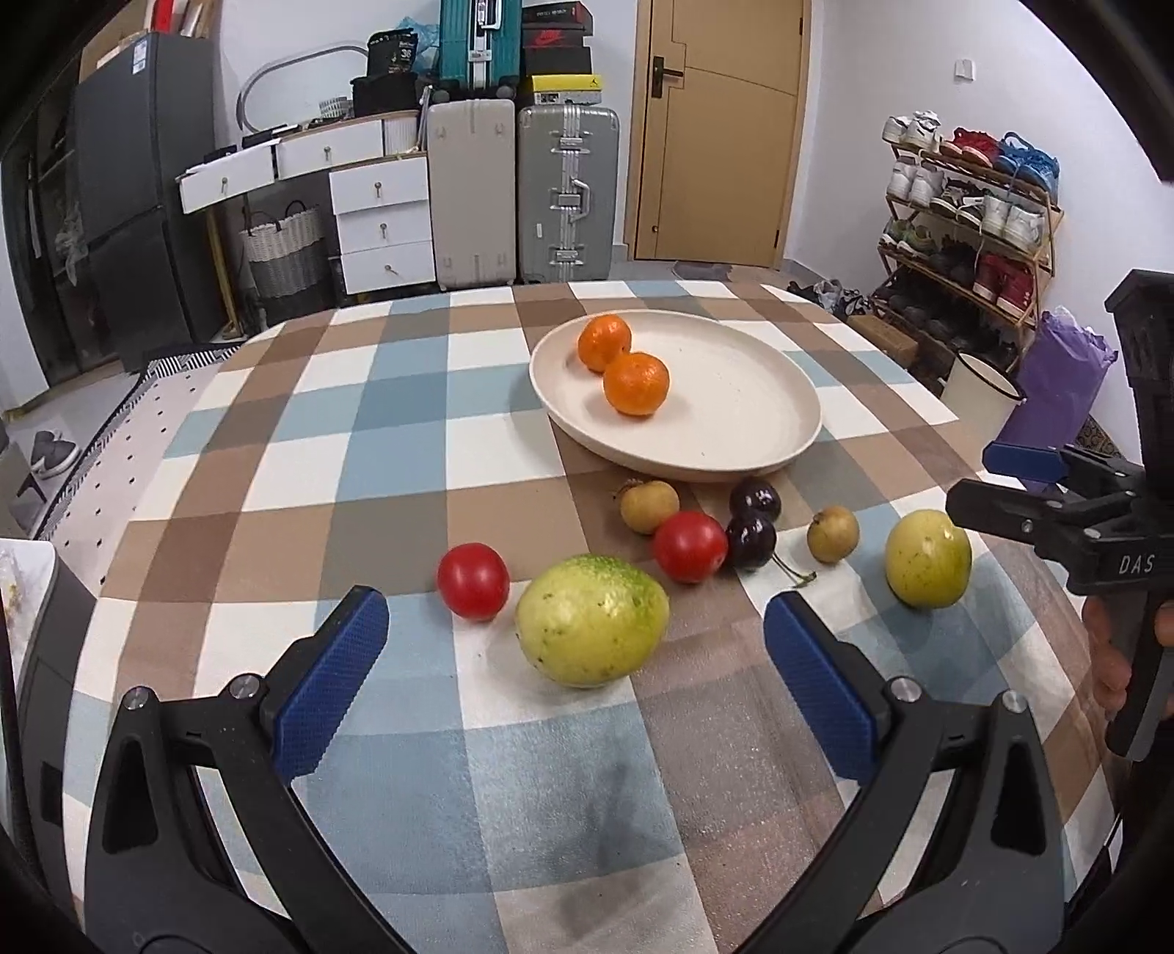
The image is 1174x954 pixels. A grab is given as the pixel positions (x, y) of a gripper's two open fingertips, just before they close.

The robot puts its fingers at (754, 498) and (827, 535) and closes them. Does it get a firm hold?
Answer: No

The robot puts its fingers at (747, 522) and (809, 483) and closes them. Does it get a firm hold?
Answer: No

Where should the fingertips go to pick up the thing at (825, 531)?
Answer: [[790, 521], [862, 572]]

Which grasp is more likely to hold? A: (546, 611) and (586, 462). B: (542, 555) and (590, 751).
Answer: B

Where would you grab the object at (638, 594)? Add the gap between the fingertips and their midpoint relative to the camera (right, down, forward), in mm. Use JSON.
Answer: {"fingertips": [[502, 688], [688, 615]], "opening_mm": 75, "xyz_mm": [10, 69, 151]}

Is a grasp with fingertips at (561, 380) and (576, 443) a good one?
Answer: No

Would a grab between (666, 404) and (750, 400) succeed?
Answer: No

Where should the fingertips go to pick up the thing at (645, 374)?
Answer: [[584, 407], [681, 403]]

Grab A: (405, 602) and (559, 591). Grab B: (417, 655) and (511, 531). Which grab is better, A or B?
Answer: B

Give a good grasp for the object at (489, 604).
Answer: [[426, 620], [517, 560]]

